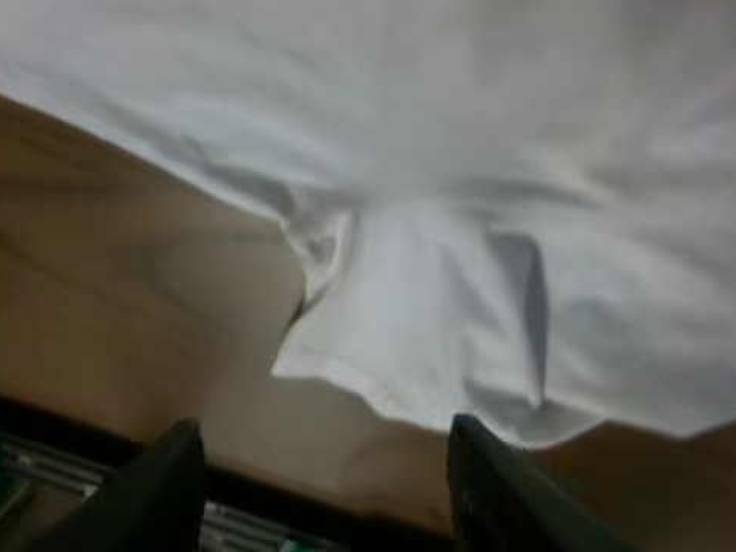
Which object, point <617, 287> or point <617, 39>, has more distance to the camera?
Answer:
point <617, 287>
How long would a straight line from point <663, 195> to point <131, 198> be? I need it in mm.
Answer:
214 mm
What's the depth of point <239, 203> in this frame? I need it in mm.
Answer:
210 mm
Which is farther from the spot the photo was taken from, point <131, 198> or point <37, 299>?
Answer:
point <37, 299>
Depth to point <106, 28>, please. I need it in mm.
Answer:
176 mm
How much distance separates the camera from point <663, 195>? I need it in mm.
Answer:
185 mm
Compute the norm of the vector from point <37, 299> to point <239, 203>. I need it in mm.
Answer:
147 mm
